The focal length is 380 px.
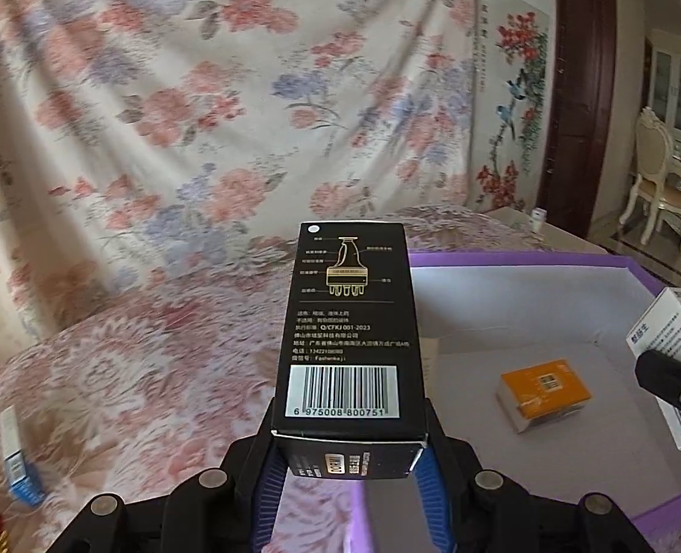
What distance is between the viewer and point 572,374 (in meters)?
0.287

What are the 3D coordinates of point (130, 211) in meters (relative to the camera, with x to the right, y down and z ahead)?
(-0.382, -0.127, 0.607)

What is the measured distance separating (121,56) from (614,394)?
83.5 cm

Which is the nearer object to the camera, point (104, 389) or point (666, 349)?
point (666, 349)

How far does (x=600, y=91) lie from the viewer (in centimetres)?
178.7

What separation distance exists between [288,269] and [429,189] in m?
0.651

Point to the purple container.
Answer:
(660, 518)

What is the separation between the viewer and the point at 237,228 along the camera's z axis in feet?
2.494

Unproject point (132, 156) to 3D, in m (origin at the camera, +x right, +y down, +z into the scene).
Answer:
(-0.366, -0.219, 0.570)

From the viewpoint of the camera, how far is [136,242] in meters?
0.639

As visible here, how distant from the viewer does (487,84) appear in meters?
1.073

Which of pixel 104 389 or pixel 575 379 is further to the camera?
pixel 104 389

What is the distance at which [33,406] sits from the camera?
306mm

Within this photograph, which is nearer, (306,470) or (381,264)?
(306,470)

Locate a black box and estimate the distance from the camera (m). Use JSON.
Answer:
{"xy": [352, 341], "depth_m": 0.099}

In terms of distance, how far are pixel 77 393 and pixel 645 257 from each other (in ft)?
10.581

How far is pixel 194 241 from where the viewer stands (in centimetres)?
71.4

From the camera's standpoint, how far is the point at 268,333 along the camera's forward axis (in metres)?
0.409

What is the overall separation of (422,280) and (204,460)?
0.239 meters
